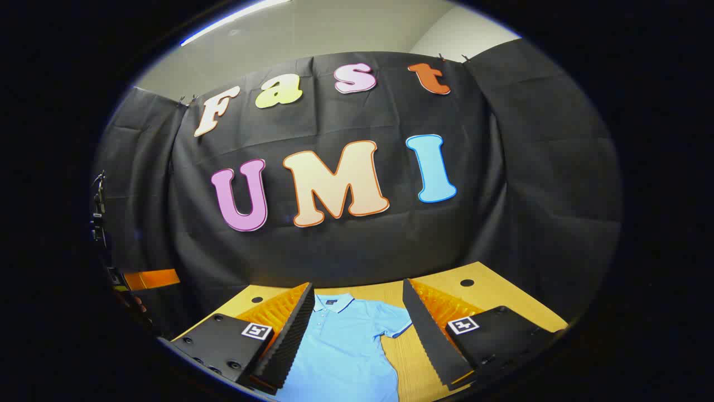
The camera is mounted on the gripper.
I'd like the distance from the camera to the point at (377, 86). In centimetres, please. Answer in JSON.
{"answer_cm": 65.5}
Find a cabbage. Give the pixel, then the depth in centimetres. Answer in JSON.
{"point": null, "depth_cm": null}
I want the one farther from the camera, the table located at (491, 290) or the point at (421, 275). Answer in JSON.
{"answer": "point at (421, 275)"}
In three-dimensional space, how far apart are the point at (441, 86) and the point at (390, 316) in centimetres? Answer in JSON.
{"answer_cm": 117.9}
